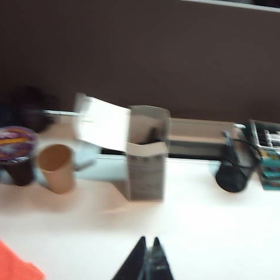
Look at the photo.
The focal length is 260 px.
> so is the open white carton at pixel (147, 154) left of the tool tip or what
yes
> What's the forward offset of the open white carton at pixel (147, 154) from the fingertips along the tool axis?
35cm
